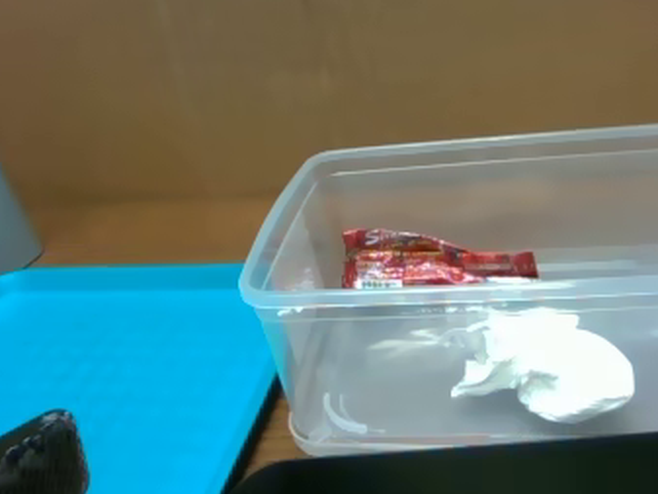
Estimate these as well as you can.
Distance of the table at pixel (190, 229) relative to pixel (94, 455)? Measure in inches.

11.3 in.

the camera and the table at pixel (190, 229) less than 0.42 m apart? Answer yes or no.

No.

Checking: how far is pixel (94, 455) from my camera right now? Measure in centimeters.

37.0 cm.

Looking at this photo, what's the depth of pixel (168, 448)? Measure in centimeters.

36.5 cm.

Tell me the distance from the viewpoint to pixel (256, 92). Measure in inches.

24.3 in.

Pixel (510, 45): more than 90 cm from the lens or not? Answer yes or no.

No.

